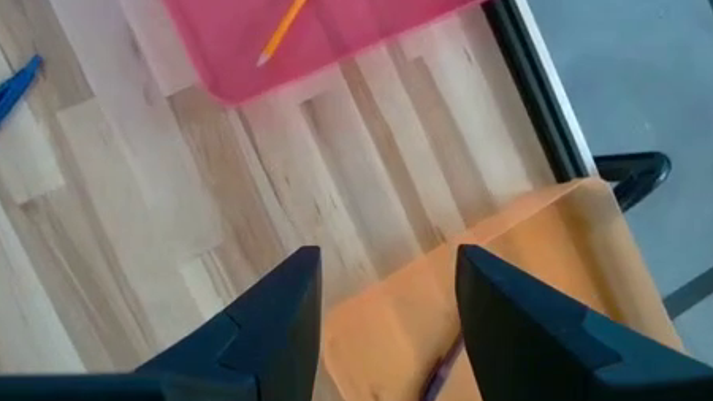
In the left-right direction, the dark pen near (x=441, y=370) is displaced from the claw by 2.6 inches to the right.
The fingertips would draw level with the blue pen near (x=0, y=103) after a forward move of 10.0 inches.
Seen from the wrist camera, the blue pen near (x=0, y=103) is offset from the fingertips by 9.9 inches to the left.
